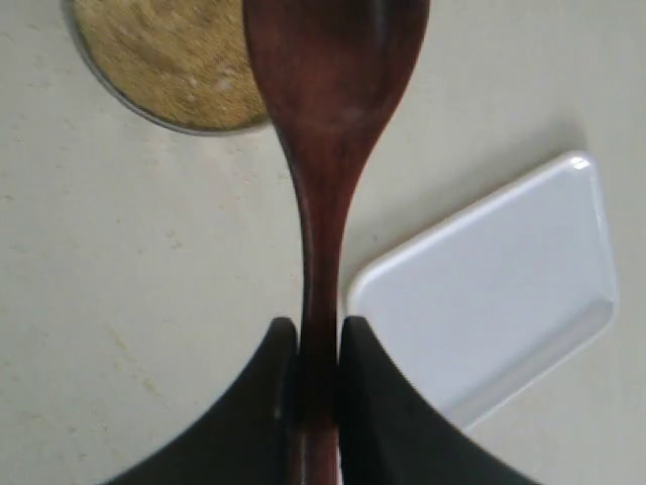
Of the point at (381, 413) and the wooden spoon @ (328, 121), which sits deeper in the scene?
My answer is the wooden spoon @ (328, 121).

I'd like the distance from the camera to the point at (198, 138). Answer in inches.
Its depth is about 12.6 in.

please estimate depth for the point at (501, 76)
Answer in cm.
I'd estimate 40.4 cm.

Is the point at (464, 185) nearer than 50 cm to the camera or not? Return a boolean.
True

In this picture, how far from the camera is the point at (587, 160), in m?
0.454 m or so.

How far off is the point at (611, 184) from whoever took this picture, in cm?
Close to 47.9 cm.

